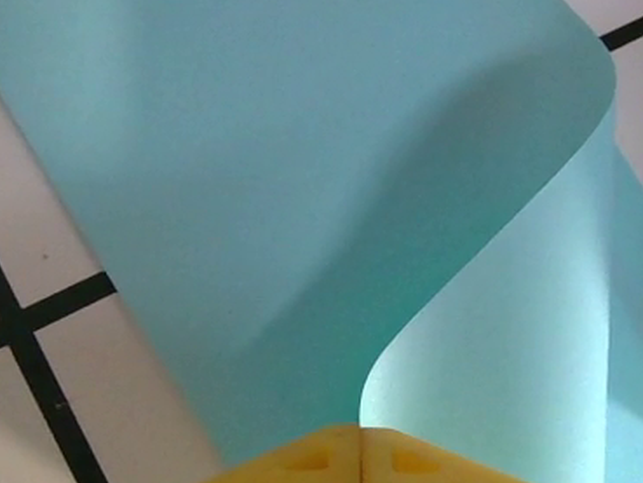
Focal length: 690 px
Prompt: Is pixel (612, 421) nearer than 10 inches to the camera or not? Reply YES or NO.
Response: YES

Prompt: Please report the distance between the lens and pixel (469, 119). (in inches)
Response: 5.1

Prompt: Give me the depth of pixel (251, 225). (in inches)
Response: 4.6

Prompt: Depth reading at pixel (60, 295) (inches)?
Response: 4.3

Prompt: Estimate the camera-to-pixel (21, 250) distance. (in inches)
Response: 4.2

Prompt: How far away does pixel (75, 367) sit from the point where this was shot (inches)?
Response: 4.2

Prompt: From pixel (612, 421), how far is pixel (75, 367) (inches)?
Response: 3.8

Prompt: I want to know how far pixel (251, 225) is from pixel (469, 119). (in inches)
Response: 1.9

